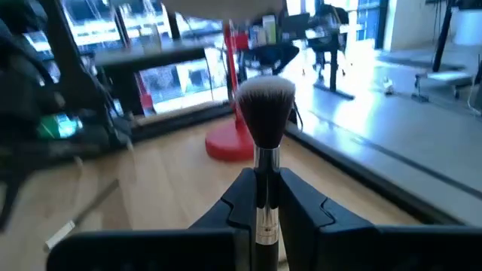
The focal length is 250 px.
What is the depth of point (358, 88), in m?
3.162
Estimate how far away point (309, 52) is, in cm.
346.3
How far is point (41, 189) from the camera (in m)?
0.451
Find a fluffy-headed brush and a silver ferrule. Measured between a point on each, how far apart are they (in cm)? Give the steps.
Fluffy-headed brush: pixel (265, 93), depth ≈ 9.2 cm
Silver ferrule: pixel (266, 155), depth ≈ 9.8 cm
Gap across the image ≈ 2.4 cm
Depth gap = 9.8 - 9.2 = 0.6 cm
Straight-line distance = √(gap across the image² + depth gap²) = √(2.4² + 0.6²) = 2.5 cm
